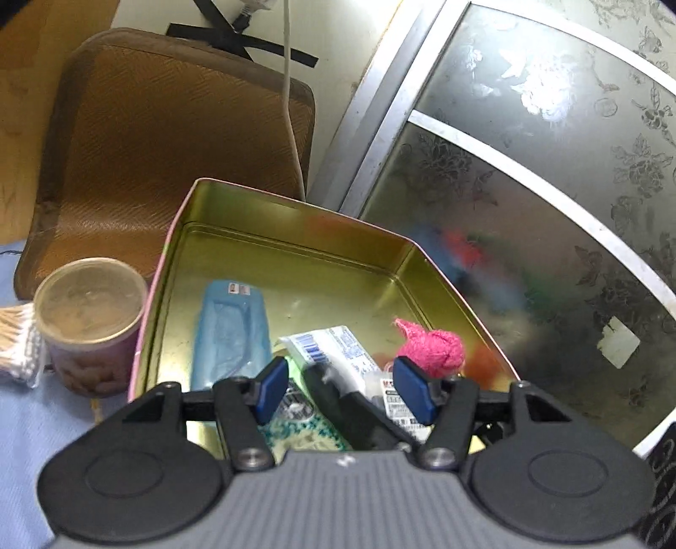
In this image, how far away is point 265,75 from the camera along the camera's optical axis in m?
0.325

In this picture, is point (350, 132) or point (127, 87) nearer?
point (127, 87)

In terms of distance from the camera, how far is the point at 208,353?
19.0cm

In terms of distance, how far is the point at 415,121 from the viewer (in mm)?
457

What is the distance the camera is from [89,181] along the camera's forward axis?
0.793 ft

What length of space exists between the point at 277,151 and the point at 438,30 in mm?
357

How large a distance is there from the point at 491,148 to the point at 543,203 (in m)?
0.108

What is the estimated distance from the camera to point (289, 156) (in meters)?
0.391

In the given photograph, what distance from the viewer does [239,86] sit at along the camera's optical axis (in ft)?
0.994

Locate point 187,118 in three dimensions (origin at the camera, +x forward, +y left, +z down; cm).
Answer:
(28.2, 18.2, -19.0)

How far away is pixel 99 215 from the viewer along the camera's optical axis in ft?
0.871

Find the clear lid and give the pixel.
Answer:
(89,298)

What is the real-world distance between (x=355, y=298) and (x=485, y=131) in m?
0.310

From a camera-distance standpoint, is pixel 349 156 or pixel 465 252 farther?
pixel 349 156

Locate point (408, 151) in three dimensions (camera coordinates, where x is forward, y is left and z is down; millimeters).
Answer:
(478, -100, -222)

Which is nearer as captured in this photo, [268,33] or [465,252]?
[268,33]

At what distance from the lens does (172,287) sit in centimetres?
25.0

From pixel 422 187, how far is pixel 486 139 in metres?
0.132
